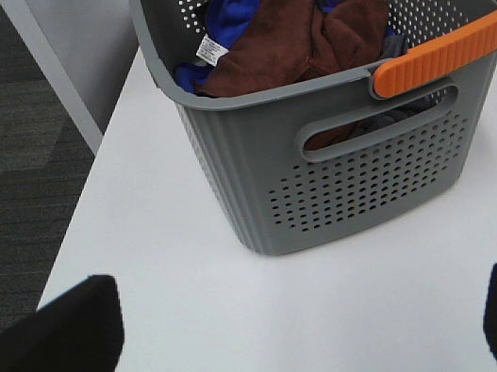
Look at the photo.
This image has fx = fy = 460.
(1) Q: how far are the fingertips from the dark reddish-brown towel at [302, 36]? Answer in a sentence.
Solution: From the fingertips, the distance to the dark reddish-brown towel at [302, 36] comes to 41.0 centimeters.
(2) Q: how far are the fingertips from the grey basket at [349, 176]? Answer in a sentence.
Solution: From the fingertips, the distance to the grey basket at [349, 176] comes to 24.4 centimeters.
